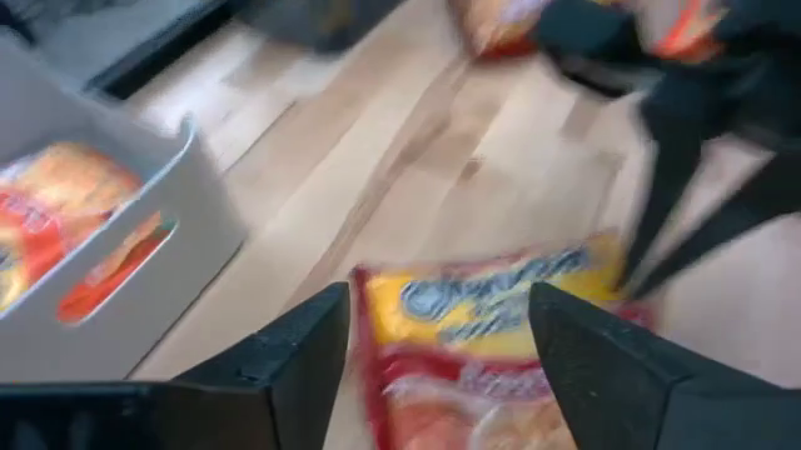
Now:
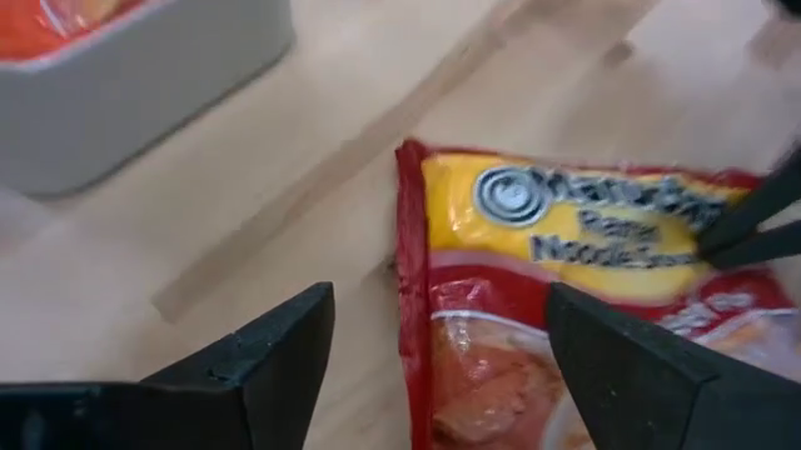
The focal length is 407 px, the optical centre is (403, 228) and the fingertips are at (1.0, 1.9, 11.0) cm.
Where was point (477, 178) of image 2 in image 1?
[401, 291]
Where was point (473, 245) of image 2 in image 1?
[403, 339]
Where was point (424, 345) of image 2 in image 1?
[382, 410]
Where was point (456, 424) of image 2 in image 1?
out of view
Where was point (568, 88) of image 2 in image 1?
[441, 204]
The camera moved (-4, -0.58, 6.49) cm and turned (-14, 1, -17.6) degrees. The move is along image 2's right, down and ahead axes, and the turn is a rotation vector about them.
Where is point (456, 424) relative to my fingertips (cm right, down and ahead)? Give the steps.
Match in image 1: out of view, so can't triangulate
Depth by eye ≈ 12.6 cm
Right of the camera = (x − centre x) × depth ÷ focal length = (456 − 403) × 12.6 ÷ 407 = 1.6 cm
Down from the camera = (y − centre y) × depth ÷ focal length = (424 − 228) × 12.6 ÷ 407 = 6.1 cm
From the fingertips = (right, down, depth) − fingertips = (1.6, 6.1, 12.6) − (1.0, 1.9, 11.0) = (0.6, 4.2, 1.6) cm
If I closed now, would that point be between the fingertips? no
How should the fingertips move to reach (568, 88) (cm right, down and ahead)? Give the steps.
Match in image 1: (441, 204)
Lens distortion: small
Without the rotation = (441, 204) rotated by (14, -1, 17.6) degrees = (457, 115)
Disparity in x = 457 − 568 = -111 px
Pixels from centre = 457 − 403 = 54 px
Depth = (focal length × move right − pixels from centre × move ahead) ÷ disparity = (407 × (-4) − 54 × 6.49) ÷ (-111) = (-1628 − 350.46) ÷ (-111) = -1978.46 ÷ (-111) = 17.8 cm
Right of the camera = (x − centre x) × depth ÷ focal length = (568 − 403) × 17.8 ÷ 407 = 7.2 cm
Down from the camera = (y − centre y) × depth ÷ focal length = (88 − 228) × 17.8 ÷ 407 = -6.1 cm
From the fingertips = (right, down, depth) − fingertips = (7.2, -6.1, 17.8) − (1.0, 1.9, 11.0) = (6.2, -8.0, 6.8) cm
If I closed now, would that point be between the fingertips? no
